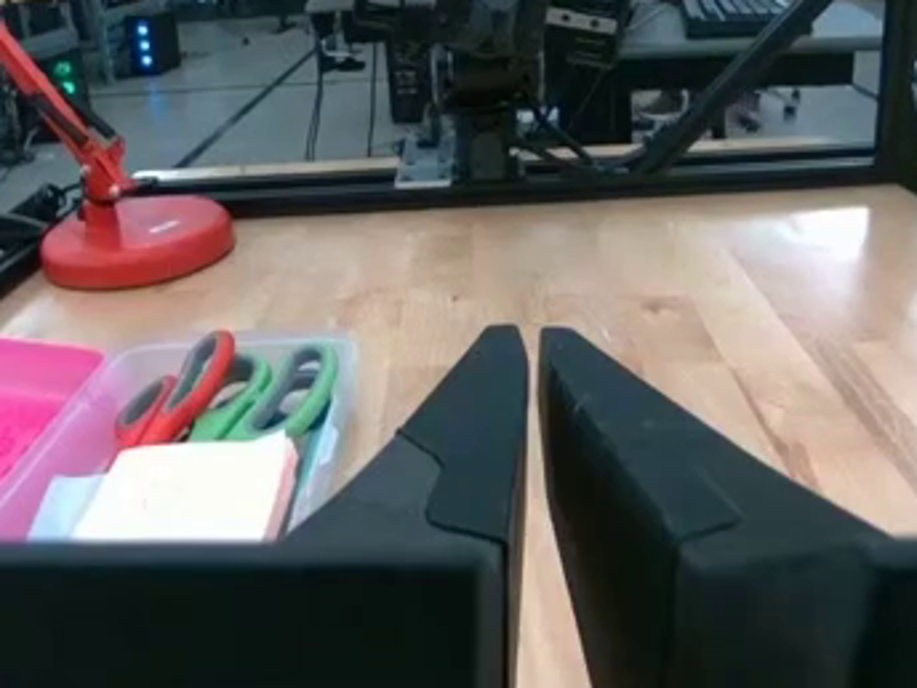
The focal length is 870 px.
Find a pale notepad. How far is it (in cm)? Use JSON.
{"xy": [185, 492], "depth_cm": 33.2}
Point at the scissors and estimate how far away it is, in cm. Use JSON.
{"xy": [171, 401], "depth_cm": 40.6}
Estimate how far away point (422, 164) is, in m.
0.818
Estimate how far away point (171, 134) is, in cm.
392.5
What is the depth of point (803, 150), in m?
0.797
